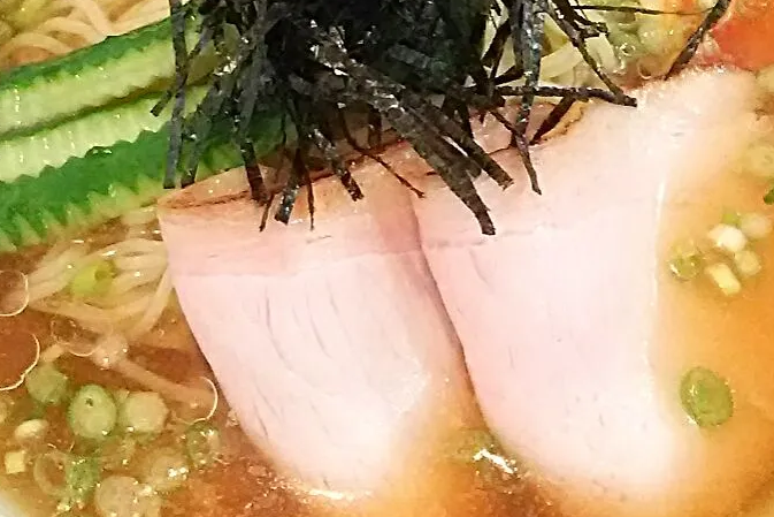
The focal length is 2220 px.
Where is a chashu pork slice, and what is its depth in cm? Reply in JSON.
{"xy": [638, 322], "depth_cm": 37.0}
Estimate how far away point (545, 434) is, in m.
0.369
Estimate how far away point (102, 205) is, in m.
0.384
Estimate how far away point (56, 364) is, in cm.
38.4
